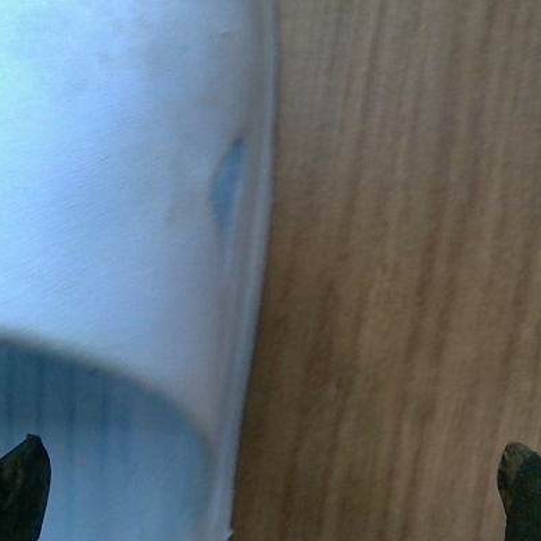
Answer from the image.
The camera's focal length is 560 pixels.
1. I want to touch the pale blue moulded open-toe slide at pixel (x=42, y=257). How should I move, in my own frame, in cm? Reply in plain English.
3.4 cm to the left, 4.0 cm up and 0.3 cm back in the hand's frame.
